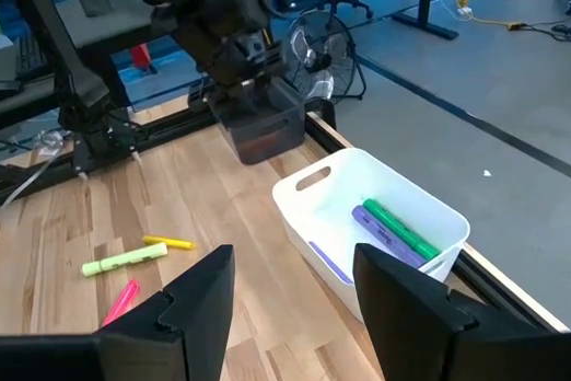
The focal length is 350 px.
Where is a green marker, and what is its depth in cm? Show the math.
Pixel: (150, 252)
Edge pixels: (81, 271), (166, 248)
Span in pixels = √((166 - 81)² + (271 - 248)²) = 88 px
Physical span ≈ 12.5 cm
Distance = focal length × physical span / span in pixels = 350 × 12.5 / 88 = 49.7 cm
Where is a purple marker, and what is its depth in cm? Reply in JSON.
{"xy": [369, 219], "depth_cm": 45.5}
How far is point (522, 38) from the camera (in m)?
2.576
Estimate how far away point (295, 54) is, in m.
2.053
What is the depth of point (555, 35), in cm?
253.0
